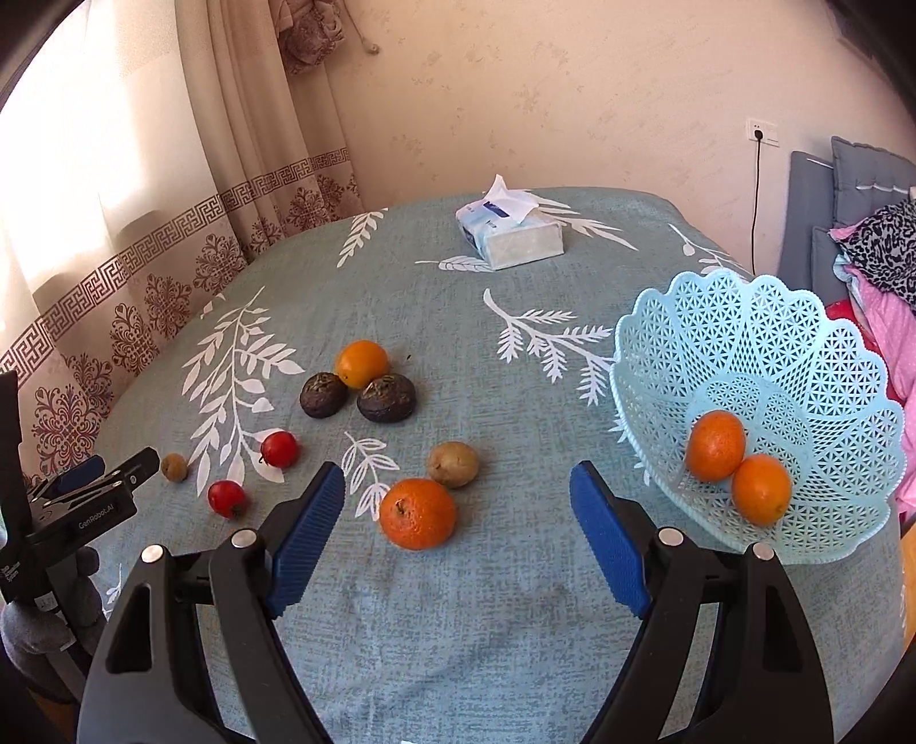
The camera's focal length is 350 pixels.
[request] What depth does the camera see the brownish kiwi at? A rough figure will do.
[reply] 18 cm
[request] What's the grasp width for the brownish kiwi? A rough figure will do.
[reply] 3 cm
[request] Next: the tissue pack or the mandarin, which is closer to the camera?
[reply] the mandarin
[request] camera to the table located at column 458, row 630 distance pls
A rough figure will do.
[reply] 13 cm
